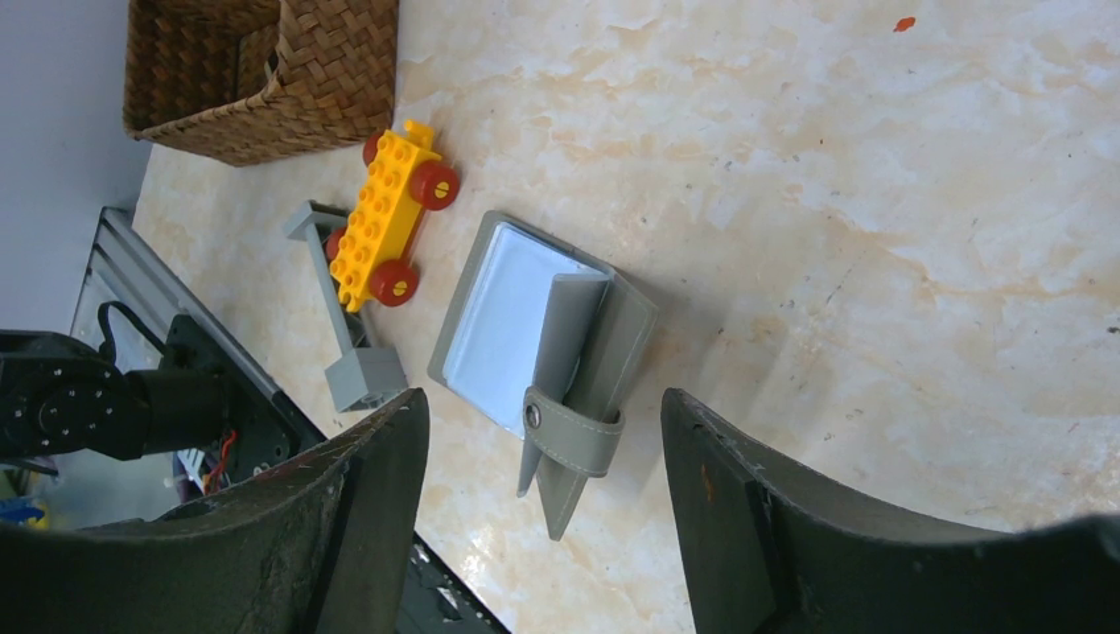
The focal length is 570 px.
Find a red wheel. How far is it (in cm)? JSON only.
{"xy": [433, 184], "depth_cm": 32.1}
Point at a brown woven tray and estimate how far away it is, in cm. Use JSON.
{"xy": [231, 128], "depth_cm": 36.4}
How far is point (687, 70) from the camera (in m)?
0.264
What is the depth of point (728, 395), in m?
0.250
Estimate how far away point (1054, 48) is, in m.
0.194
